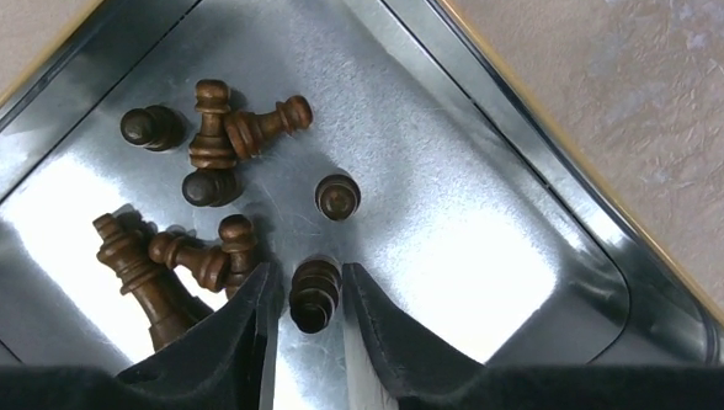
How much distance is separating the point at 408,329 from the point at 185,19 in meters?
0.134

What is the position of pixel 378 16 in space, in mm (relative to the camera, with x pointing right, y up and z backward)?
(5, 62, -179)

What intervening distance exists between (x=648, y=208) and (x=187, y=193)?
155 millimetres

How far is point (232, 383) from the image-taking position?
2.77 inches

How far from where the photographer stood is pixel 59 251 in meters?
0.181

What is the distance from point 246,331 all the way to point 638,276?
5.43 inches

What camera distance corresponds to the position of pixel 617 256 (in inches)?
7.22

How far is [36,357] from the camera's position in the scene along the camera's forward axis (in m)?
0.184

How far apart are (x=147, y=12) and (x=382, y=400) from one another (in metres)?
0.134

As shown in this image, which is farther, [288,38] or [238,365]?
[288,38]

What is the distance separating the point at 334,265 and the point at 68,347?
102 mm

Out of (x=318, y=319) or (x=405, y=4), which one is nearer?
(x=318, y=319)

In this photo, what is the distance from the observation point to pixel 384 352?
0.274 ft

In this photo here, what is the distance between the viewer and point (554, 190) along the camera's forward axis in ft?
0.604

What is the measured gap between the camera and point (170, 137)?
17.2 centimetres

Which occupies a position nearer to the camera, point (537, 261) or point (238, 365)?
point (238, 365)

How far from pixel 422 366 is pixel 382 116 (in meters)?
0.117

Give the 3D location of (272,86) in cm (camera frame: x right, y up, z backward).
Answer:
(-3.0, 4.0, -18.0)

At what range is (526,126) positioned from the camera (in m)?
0.155

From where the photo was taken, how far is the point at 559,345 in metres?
0.190

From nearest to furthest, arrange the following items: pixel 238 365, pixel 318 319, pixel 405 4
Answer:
pixel 238 365, pixel 318 319, pixel 405 4

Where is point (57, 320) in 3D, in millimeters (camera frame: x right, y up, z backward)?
(-111, -42, -183)

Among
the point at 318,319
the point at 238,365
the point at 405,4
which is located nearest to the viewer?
the point at 238,365
